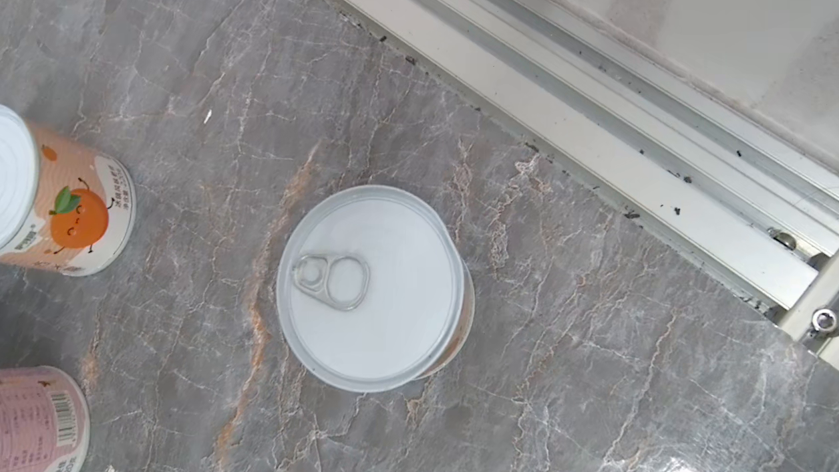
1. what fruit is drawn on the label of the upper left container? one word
Orange
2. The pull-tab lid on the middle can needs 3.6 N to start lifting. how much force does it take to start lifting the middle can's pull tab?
It takes 3.6 N to start lifting the tab.
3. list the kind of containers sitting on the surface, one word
Cans
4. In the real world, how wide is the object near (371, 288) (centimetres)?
7.7 centimeters
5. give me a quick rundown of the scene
Three cans are spread out on a grey veined stone-look surface, one near the middle and two cut off at the left edge. Pale metal rails run diagonally across the upper right, with small dark bits of debris along them.
